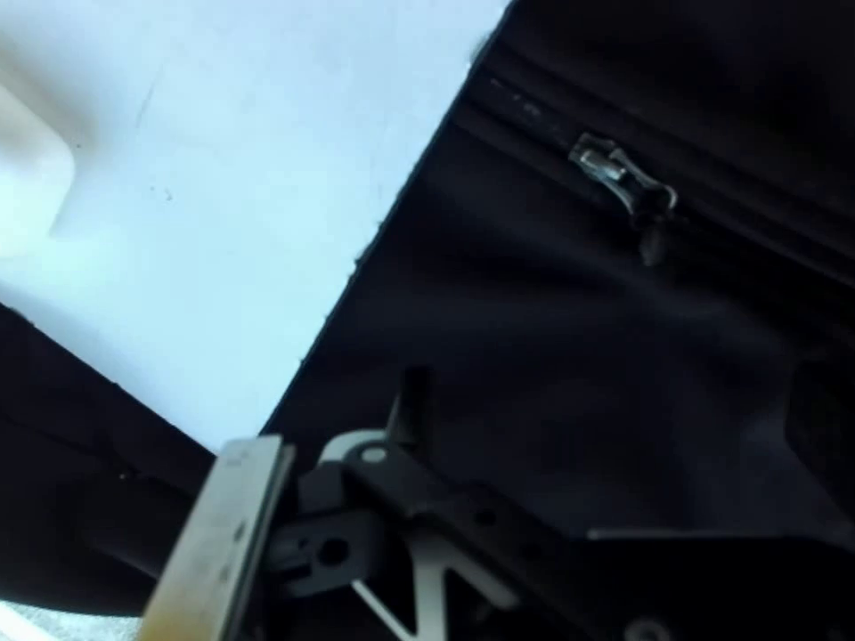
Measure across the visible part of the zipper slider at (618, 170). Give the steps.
Physical span ~ 2.9 cm
Edges: (582, 134), (663, 216)
Apparent span = sqrt((663 - 582)**2 + (216 - 134)**2) = 115 px
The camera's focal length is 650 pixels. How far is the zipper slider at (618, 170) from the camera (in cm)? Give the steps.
Distance = focal length * physical span / apparent span = 650 * 2.9 / 115 = 16.4 cm
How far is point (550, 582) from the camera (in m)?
0.077
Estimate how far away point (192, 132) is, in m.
0.176
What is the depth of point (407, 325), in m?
0.189
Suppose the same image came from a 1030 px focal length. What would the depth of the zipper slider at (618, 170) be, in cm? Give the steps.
Distance = focal length * physical span / apparent span = 1030 * 2.9 / 115 = 26.0 cm
